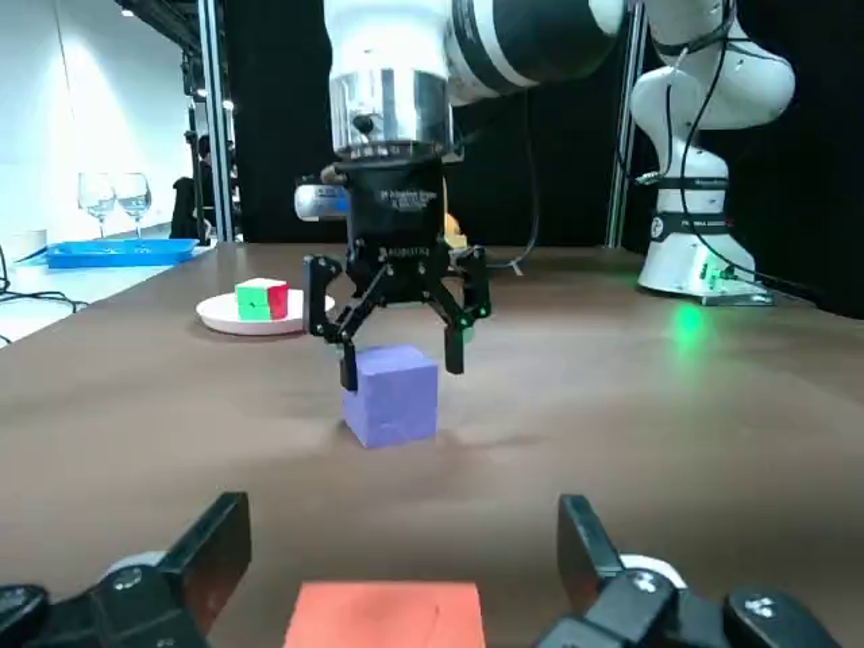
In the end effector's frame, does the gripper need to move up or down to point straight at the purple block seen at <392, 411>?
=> down
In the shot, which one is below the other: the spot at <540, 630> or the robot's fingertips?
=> the spot at <540, 630>
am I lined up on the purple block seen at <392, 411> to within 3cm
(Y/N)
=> N
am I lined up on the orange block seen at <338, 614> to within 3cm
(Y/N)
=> N
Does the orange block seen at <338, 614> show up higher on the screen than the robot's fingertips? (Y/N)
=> N
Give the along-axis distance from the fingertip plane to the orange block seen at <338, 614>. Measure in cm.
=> 0.8cm
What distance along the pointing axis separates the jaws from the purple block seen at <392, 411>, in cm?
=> 23.8cm
